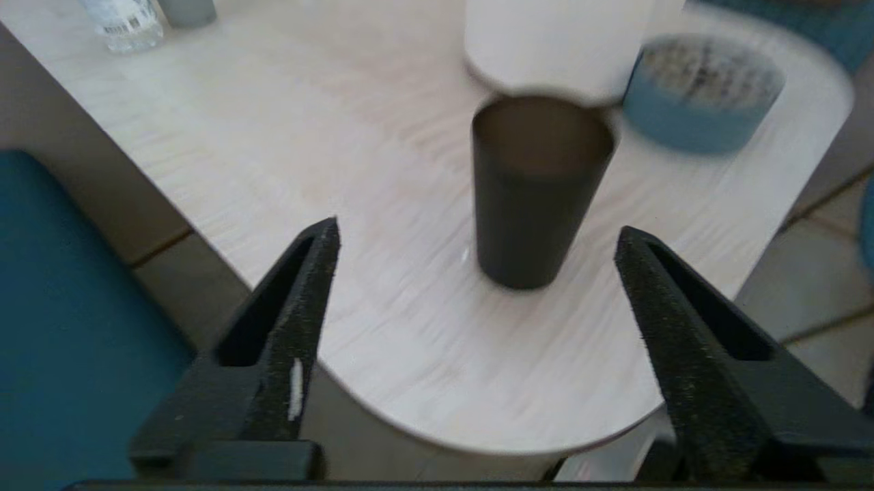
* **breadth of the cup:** 6.8 cm.
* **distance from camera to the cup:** 22.2 cm.
